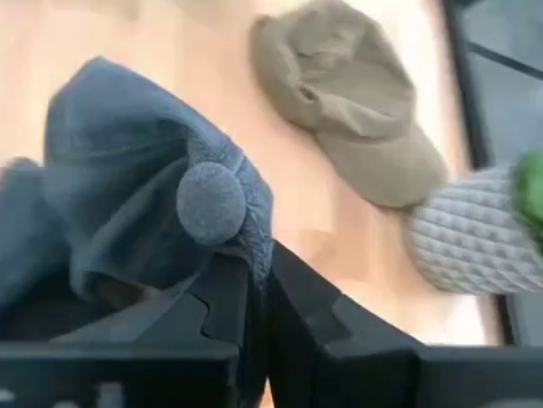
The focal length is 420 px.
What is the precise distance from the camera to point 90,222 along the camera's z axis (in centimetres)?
13.0

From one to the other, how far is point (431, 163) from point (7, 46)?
0.46 m

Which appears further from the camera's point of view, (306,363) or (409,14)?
(409,14)

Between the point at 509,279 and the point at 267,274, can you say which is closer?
the point at 267,274

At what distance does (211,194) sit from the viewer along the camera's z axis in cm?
9.1

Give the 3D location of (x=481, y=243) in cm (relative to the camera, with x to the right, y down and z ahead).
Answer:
(20.4, 3.8, 44.7)

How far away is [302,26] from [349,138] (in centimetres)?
14.0

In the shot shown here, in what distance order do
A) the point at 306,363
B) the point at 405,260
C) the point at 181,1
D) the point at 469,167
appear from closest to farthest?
the point at 306,363 < the point at 181,1 < the point at 405,260 < the point at 469,167

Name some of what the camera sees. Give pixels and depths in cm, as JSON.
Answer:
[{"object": "round top button", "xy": [214, 204], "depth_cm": 9.1}]

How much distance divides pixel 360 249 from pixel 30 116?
35.9cm

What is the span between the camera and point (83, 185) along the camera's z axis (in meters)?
0.12

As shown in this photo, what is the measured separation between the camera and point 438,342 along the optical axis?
1.667 feet

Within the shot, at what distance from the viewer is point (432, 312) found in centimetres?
51.6

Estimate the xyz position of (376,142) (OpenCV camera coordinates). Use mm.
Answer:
(116, -69, 489)

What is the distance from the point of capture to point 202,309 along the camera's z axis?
67 millimetres

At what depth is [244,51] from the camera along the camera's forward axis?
1.549ft

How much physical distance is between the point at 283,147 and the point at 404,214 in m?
0.18

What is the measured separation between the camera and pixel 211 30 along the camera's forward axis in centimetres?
45.6
